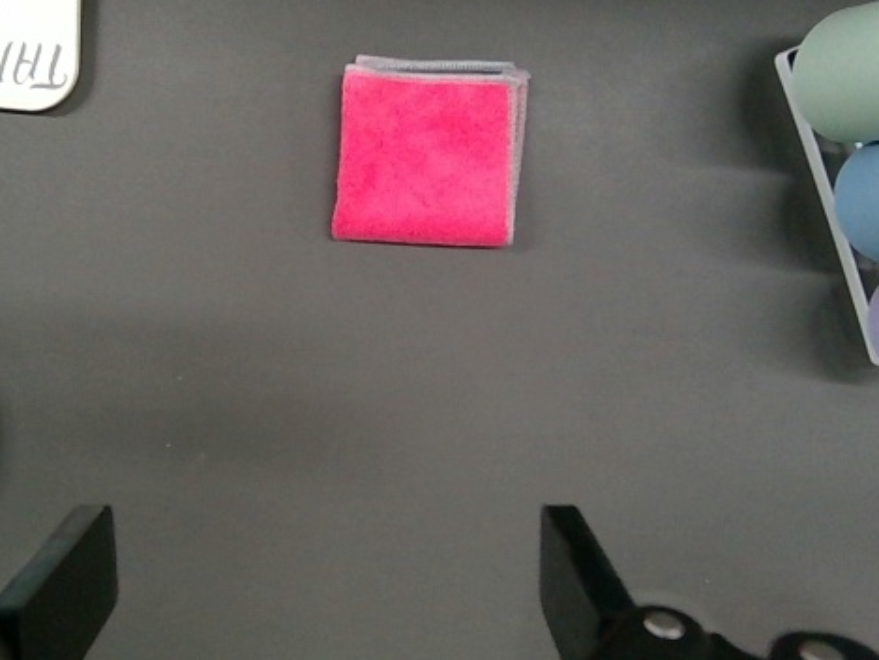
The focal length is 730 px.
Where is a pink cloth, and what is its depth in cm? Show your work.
Location: (428, 130)
Edges: (424, 242), (435, 62)
Size in pixels = √((435 - 424)² + (242 - 62)²) = 180 px
True size ≈ 11.9 cm
Distance = focal length · true size / size in pixels = 730 · 11.9 / 180 = 48.3 cm
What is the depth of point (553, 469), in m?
0.517
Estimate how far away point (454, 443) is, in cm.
52.0
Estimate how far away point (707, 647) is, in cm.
10.0
